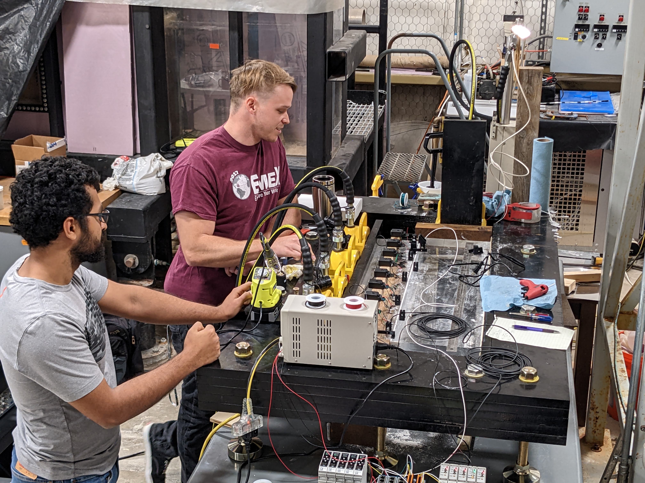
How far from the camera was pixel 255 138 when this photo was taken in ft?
8.66

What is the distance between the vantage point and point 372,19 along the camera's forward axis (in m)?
6.25

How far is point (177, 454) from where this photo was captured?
2430mm

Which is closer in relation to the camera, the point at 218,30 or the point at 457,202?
the point at 457,202

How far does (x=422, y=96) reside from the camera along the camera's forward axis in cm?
617

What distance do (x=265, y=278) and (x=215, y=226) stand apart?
0.53 metres

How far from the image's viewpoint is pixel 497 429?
1717 mm

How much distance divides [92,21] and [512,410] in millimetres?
3281

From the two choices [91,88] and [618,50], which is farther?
[618,50]

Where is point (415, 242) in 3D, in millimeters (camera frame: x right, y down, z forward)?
(359, 5, 2680)

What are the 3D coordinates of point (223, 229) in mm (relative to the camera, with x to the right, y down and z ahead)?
(-366, -45, 2584)

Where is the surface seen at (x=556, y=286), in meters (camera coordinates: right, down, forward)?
(0.78, 0.15, 2.32)

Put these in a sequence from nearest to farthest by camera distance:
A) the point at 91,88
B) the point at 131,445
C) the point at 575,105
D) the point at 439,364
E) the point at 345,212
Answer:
1. the point at 439,364
2. the point at 345,212
3. the point at 131,445
4. the point at 91,88
5. the point at 575,105

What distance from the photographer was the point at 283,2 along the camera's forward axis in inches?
142

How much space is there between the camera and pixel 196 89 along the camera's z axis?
4301 mm

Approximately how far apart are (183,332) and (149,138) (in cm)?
189

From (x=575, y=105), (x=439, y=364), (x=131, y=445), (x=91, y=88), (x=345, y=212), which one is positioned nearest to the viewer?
(x=439, y=364)

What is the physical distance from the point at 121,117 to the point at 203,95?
1.73ft

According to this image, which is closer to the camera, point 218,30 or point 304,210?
point 304,210

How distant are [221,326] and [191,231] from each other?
0.46m

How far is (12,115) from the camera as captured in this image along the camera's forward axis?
3949mm

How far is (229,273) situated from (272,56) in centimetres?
202

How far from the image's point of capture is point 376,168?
4.94 metres
